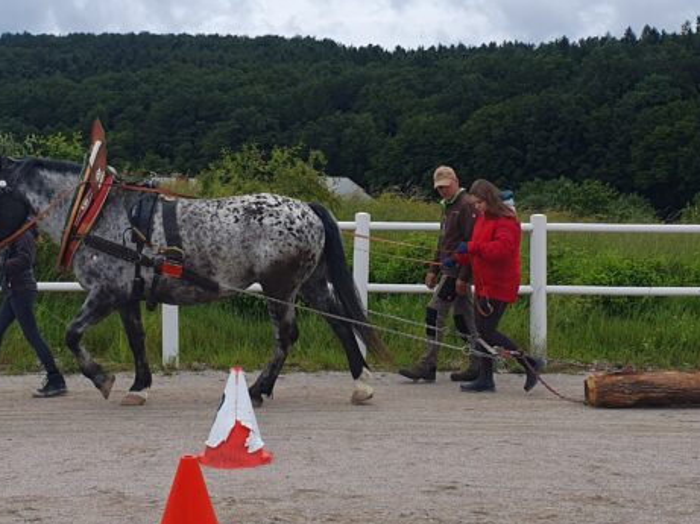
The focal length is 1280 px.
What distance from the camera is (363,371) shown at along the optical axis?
31.6 feet

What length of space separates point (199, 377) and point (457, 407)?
252cm

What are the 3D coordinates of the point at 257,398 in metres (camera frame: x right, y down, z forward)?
(-0.67, 0.99, 9.31)

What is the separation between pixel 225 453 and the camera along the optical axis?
704 cm

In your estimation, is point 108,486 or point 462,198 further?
point 462,198

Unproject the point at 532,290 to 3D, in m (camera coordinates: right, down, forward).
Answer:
(1.63, 0.25, 11.49)

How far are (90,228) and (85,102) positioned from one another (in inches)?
1837

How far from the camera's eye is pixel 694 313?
13085mm

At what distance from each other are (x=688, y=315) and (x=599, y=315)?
3.10 ft

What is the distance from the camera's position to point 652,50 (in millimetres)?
75112

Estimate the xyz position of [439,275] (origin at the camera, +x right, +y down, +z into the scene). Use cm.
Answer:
(75, 11, 1073)

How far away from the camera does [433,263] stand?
10764mm

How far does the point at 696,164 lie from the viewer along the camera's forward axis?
59421mm

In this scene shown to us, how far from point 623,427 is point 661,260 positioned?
303 inches

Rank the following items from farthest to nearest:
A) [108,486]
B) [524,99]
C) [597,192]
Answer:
[524,99] > [597,192] > [108,486]

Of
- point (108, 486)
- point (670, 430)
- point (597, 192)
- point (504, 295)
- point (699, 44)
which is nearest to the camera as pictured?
point (108, 486)

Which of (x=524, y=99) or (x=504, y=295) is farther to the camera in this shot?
(x=524, y=99)

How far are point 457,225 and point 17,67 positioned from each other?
6111cm

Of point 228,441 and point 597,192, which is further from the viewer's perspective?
point 597,192

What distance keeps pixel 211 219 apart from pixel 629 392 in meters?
3.31

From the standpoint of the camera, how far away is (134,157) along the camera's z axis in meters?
47.2

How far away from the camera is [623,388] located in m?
9.38

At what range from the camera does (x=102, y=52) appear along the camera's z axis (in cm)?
7500
